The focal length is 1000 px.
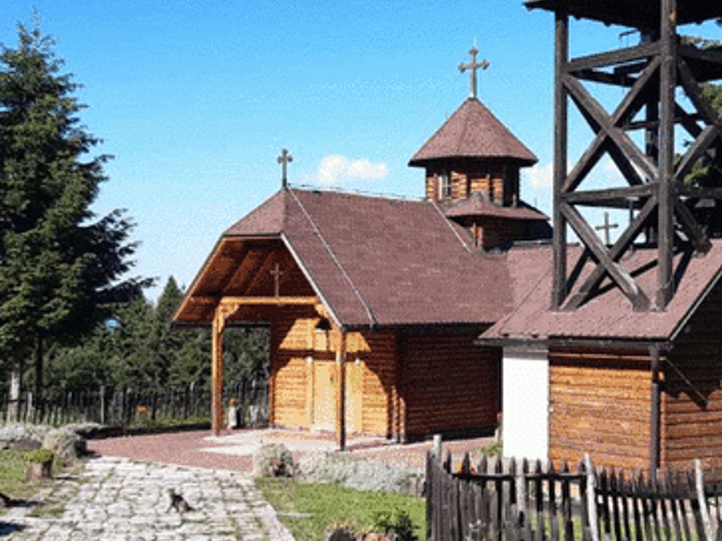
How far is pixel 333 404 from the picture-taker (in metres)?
24.8

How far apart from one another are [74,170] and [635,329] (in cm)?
2143

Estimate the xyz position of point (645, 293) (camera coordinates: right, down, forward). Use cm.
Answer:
(493, 40, 1735)

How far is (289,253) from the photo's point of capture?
24.4 m

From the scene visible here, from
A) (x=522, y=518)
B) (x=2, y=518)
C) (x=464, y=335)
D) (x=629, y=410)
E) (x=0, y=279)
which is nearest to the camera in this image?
(x=522, y=518)

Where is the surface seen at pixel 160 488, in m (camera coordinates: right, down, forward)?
(-3.44, 3.73, 17.30)

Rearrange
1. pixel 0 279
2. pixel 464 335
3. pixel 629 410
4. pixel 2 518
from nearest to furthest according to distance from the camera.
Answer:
1. pixel 2 518
2. pixel 629 410
3. pixel 464 335
4. pixel 0 279

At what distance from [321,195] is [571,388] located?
956cm

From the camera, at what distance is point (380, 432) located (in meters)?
23.3

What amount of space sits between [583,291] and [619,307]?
952 mm

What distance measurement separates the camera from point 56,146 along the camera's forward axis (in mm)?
32926

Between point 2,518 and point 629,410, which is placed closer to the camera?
point 2,518

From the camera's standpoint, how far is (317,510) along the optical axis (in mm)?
15255

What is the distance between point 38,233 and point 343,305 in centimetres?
1338

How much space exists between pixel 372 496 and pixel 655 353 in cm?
513

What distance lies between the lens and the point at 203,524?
14.2 m

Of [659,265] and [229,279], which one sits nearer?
[659,265]

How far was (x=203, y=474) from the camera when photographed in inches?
743

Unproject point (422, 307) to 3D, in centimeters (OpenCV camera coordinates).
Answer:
(140, 83, 2277)

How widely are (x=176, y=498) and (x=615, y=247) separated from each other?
860cm

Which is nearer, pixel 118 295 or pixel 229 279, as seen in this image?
pixel 229 279

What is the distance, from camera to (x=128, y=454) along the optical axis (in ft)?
70.8

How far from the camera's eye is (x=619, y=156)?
19.1 m
